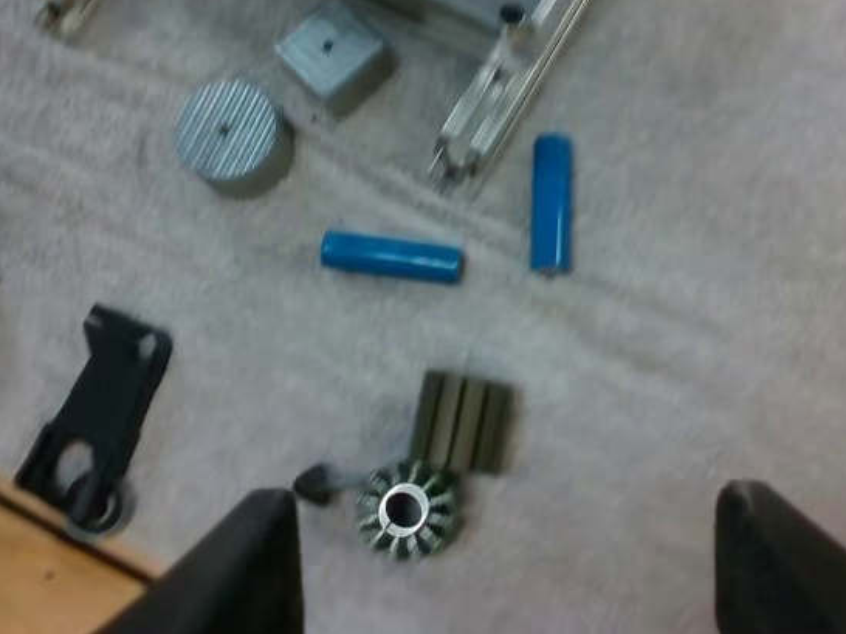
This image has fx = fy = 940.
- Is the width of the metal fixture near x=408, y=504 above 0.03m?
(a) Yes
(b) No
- (a) Yes
